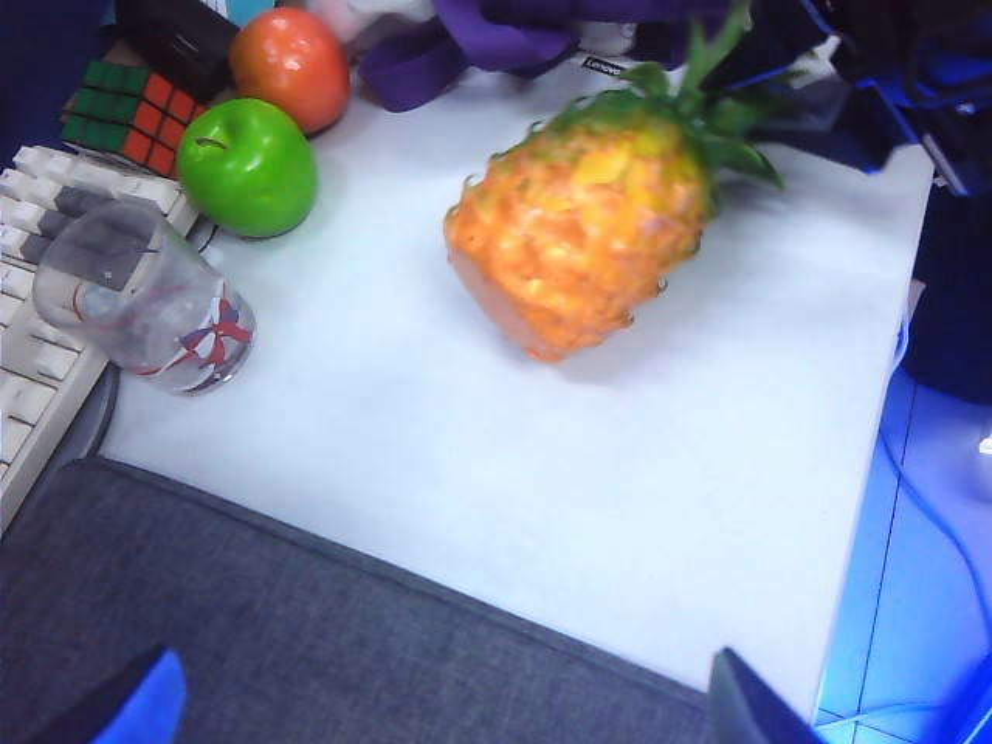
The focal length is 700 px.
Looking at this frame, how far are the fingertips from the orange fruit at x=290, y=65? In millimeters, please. 434 mm.
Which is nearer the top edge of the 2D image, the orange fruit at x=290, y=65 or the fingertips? The orange fruit at x=290, y=65.
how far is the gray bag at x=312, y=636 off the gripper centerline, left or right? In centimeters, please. 8.0 cm to the left.
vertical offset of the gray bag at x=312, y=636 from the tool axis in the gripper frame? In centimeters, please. 17.6 cm down.
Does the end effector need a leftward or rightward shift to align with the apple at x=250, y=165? Left.
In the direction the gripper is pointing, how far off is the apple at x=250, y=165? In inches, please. 13.9 in.
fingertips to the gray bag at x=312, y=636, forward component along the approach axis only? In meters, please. 0.154 m.
